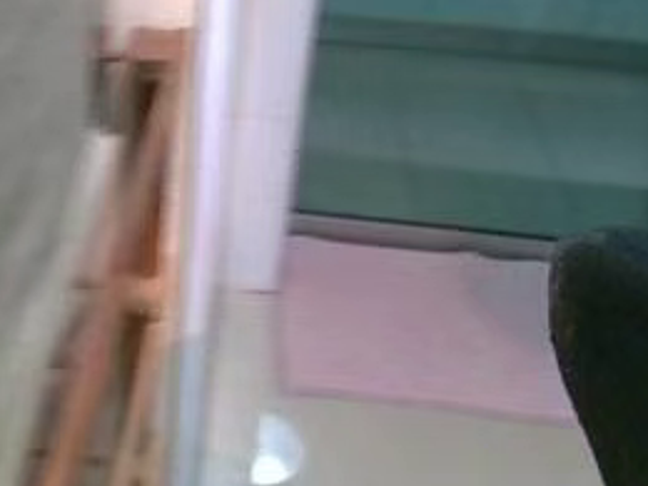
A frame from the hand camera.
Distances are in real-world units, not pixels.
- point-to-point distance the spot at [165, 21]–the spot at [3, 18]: 381 mm
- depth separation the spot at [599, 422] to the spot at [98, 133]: 323 mm
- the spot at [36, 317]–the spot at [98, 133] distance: 135 mm
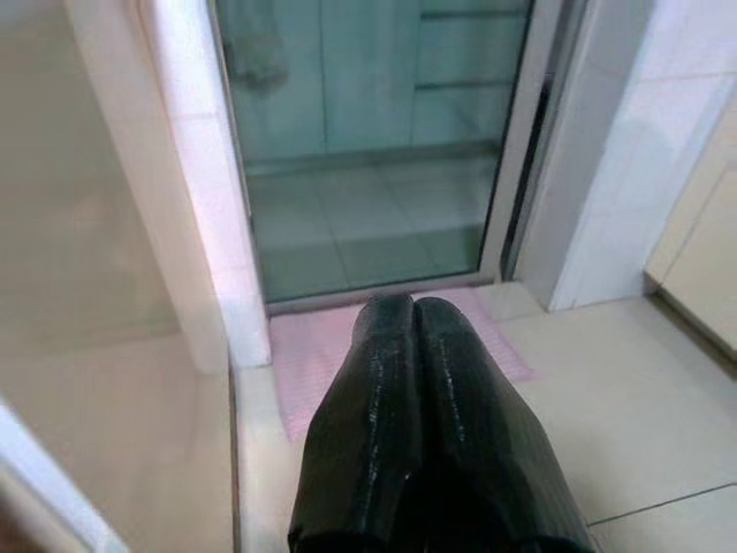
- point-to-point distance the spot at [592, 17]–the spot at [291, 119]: 569 mm
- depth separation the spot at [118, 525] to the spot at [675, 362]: 720 mm
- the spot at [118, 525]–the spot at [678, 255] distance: 1108 mm
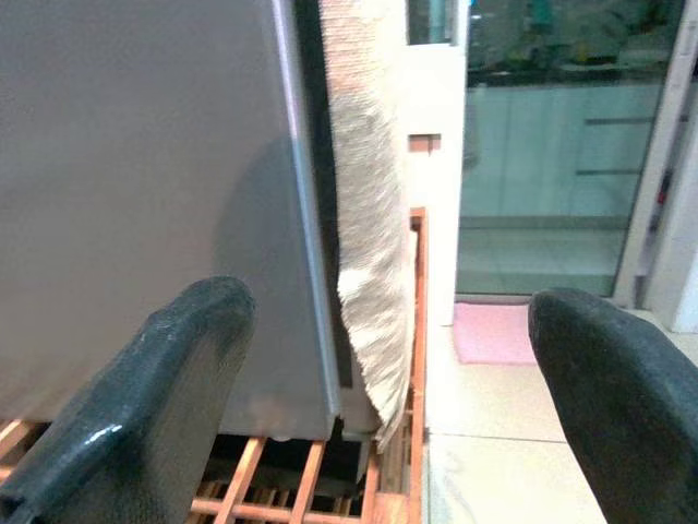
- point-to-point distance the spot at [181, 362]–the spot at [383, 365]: 233 mm
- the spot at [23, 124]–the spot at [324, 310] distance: 194 mm
